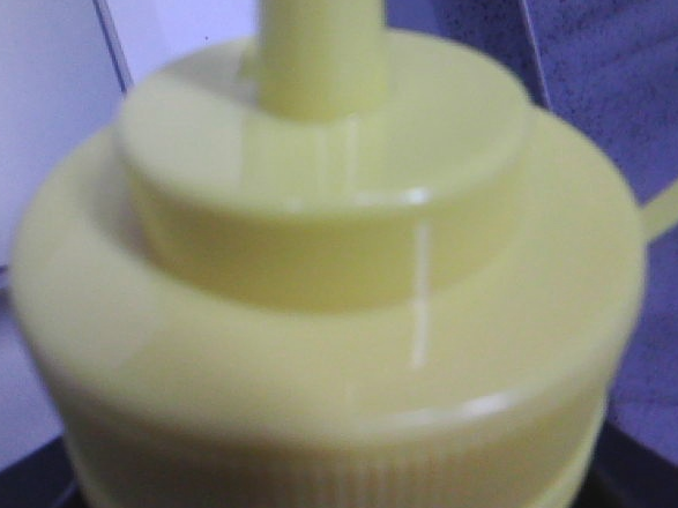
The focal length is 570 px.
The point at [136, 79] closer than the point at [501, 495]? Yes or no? No
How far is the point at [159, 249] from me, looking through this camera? The camera is 6.7 cm from the point at [159, 249].
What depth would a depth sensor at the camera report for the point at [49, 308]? The camera is 6.4 cm from the point at [49, 308].
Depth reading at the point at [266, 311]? I'd say 6.4 cm.
